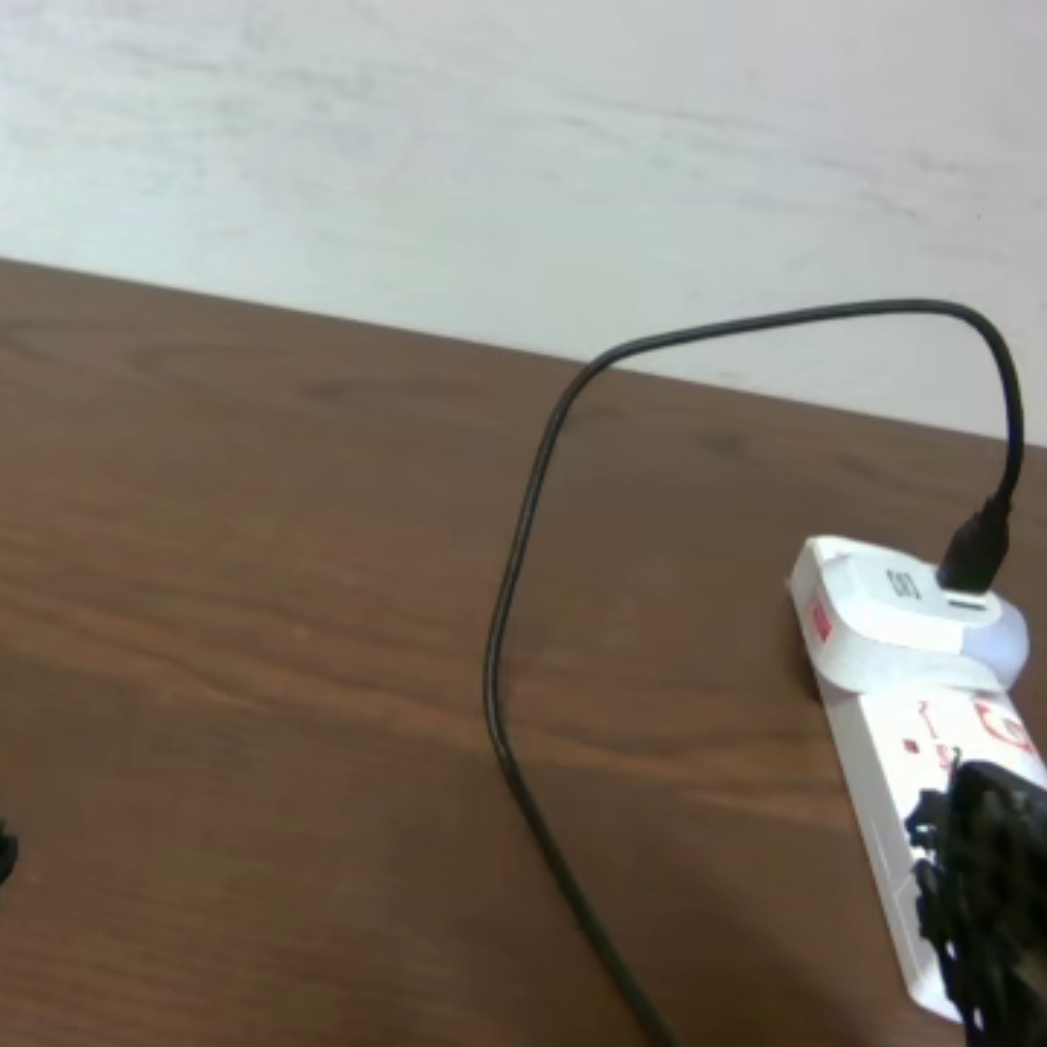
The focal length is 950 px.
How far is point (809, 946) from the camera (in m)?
0.262
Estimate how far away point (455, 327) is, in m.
0.615
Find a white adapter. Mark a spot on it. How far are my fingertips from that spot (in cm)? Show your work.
Where the fingertips would meet: at (439, 864), depth ~ 9.5 cm
White adapter: at (911, 644), depth ~ 31.8 cm
Ahead = object depth - fingertip depth = 31.8 - 9.5 = 22.3 cm
Right of the fingertips ~ 15.9 cm
Down from the fingertips ~ 0.8 cm
Straight-line distance = sqrt(ahead**2 + right**2 + down**2) = sqrt(22.3**2 + 15.9**2 + 0.8**2) = 27.4 cm
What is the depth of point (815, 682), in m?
0.358
